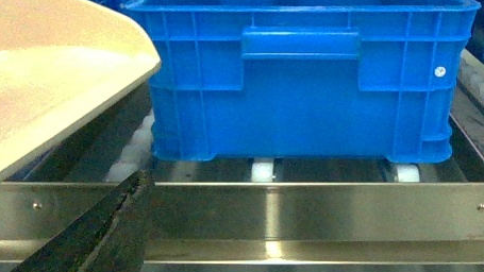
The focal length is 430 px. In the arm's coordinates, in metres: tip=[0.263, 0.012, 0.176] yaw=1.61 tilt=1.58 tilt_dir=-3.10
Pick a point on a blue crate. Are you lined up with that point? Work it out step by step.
Blue crate: at (306, 56)
Where the gripper would land, going straight down: below the image
Offset right in the image ≈ 0.003 m
Offset up in the image ≈ 0.262 m
Image right, in the arm's axes = (cos(yaw), sin(yaw)) = (cos(1.61), sin(1.61)) = (-0.039, 0.999)
Image up, in the arm's axes = (-sin(yaw), cos(yaw)) = (-0.999, -0.039)
Move = offset right × image right + offset up × image up = 0.003 × (-0.039, 0.999) + 0.262 × (-0.999, -0.039) = (-0.262, -0.007) m
New position = tip + move = (0.263, 0.012) + (-0.262, -0.007) = (0.001, 0.005) m
Distance to move = √((-0.262)² + (-0.007)²) = 0.262 m
Lined up (within 0.02 m)? 0.262 ≥ 0.02, so no
